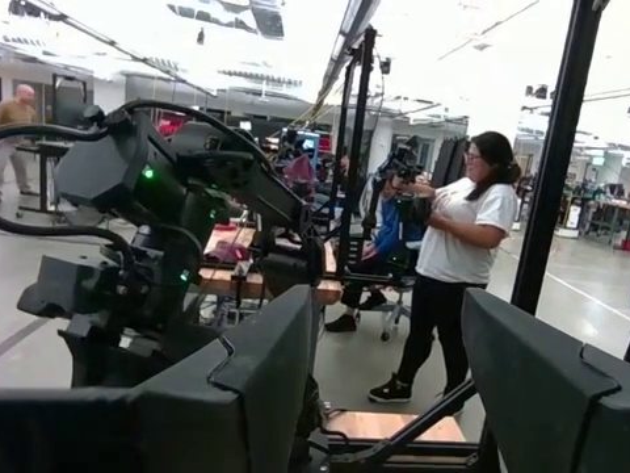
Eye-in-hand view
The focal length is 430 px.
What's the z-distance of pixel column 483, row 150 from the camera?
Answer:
211.3 cm, roughly.
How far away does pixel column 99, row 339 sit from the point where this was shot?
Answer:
Roughly 34.6 cm from the viewpoint.
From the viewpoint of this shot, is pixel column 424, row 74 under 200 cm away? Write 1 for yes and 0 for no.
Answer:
0
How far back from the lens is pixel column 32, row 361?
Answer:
That's 246.0 cm.
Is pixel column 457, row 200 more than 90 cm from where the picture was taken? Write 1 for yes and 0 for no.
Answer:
1
